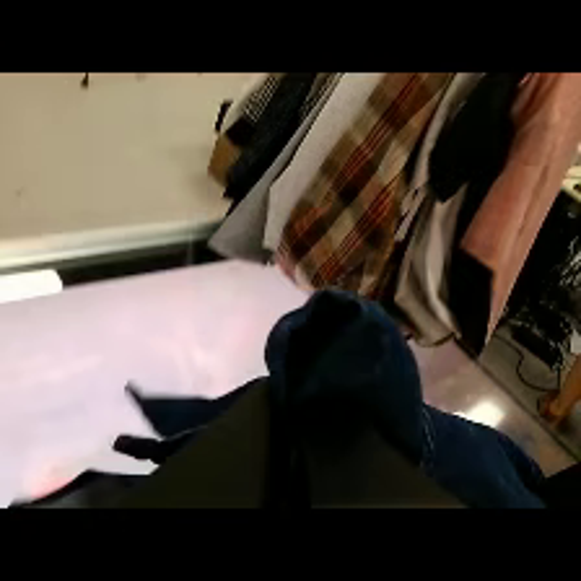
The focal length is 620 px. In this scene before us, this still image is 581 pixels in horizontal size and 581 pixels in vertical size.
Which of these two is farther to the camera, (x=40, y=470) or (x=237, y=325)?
(x=237, y=325)

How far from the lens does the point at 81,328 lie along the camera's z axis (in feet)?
3.072

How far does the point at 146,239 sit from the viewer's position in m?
1.120

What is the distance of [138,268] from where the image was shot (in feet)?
3.549

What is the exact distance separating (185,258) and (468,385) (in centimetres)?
57.8

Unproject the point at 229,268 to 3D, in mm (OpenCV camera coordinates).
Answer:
(-78, -61, 1173)

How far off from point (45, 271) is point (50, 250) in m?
0.035

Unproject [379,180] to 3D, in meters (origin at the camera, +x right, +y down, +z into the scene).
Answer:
(0.165, -0.182, 0.943)

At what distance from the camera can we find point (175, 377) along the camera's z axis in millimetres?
927

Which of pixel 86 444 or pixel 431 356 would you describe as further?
pixel 431 356

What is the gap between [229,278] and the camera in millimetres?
1148

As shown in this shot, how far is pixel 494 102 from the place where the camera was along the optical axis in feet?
2.776

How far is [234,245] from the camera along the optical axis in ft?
3.934

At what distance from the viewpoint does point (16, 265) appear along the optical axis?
0.973 meters

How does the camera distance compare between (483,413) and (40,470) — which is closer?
(40,470)

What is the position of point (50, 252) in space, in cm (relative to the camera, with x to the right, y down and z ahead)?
(-35.5, -7.7, 100.3)

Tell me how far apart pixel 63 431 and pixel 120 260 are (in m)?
0.371

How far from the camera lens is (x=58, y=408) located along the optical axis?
82.1cm

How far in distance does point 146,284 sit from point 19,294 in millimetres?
207

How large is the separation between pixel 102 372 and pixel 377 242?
0.464 m

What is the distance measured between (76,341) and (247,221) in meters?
0.417
